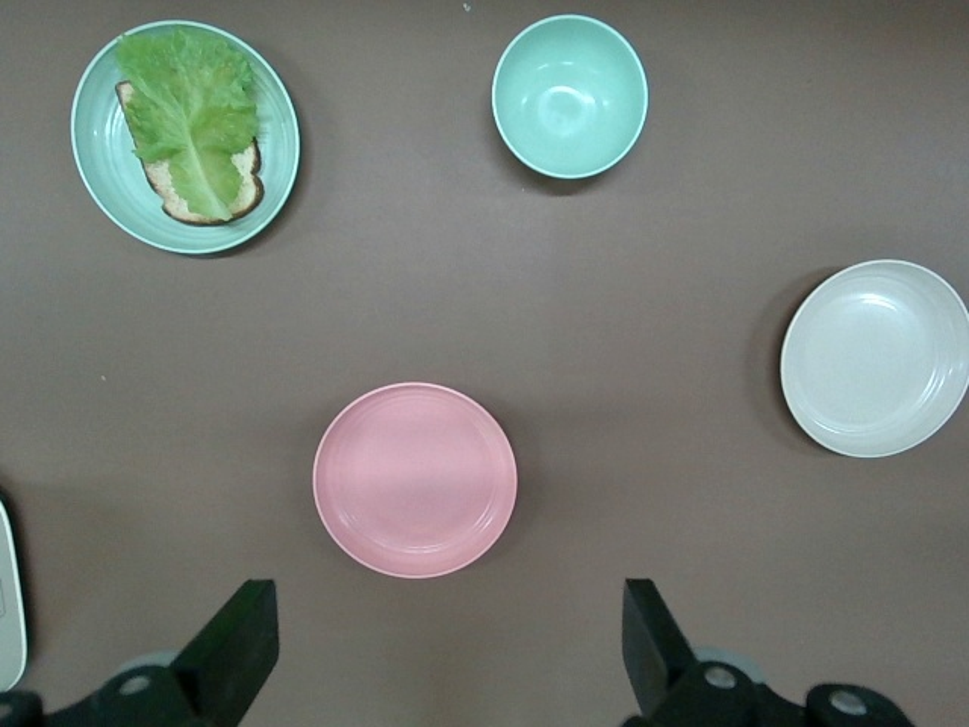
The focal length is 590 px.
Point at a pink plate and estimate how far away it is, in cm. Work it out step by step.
Location: (415, 477)
Endpoints: (314, 480), (515, 480)
Size in pixels = 515 - 314 = 201 px
True size ≈ 19.6 cm
Distance = focal length * true size / size in pixels = 590 * 19.6 / 201 = 57.5 cm
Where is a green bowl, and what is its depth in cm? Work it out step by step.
Location: (570, 91)
Endpoints: (492, 96), (647, 96)
Size in pixels = 647 - 492 = 155 px
True size ≈ 13.5 cm
Distance = focal length * true size / size in pixels = 590 * 13.5 / 155 = 51.4 cm
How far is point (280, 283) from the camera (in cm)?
56.4
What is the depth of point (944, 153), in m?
0.566
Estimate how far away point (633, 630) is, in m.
0.138
